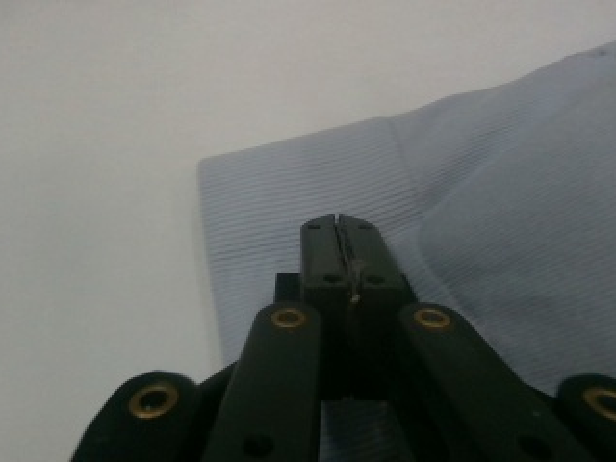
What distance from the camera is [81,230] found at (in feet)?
0.428

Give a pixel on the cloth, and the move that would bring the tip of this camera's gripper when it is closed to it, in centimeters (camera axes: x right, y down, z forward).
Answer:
[539,251], offset (4.6, -0.2, -1.9)

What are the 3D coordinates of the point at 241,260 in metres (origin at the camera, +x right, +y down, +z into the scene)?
(-0.016, 0.007, 0.102)

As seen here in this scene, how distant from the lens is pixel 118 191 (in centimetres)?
13.6

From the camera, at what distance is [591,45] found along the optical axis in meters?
0.152

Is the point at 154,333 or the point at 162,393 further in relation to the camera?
the point at 154,333

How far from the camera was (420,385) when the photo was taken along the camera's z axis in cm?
6.3

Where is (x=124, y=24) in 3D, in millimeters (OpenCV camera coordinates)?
(-76, -86, 170)

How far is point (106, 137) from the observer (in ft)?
0.477

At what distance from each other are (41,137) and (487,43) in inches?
6.55

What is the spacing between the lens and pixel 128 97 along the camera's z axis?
6.02 inches

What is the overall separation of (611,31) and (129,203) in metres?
0.180

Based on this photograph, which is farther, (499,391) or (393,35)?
(393,35)

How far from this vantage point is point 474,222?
9.9 cm

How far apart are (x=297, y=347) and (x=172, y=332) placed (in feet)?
0.208

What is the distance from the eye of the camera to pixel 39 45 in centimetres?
16.7

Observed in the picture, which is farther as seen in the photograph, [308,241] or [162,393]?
[308,241]

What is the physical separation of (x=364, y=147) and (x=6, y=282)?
0.115 metres
